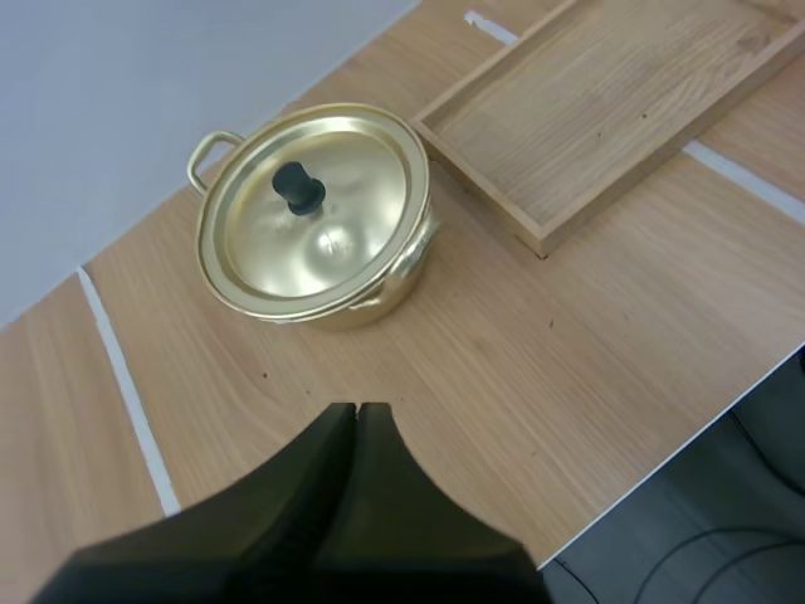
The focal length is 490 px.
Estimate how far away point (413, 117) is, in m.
0.35
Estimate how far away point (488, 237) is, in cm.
32.3
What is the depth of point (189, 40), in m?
0.41
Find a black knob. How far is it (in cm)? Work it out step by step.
Location: (301, 186)
Edge pixels: (278, 169), (317, 208)
Span in pixels = sqrt((317 - 278)**2 + (208 - 169)**2) = 55 px
Actual span ~ 3.0 cm
Distance = focal length * actual span / span in pixels = 490 * 3.0 / 55 = 26.7 cm
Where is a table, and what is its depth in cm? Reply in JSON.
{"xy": [503, 365], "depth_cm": 29.4}
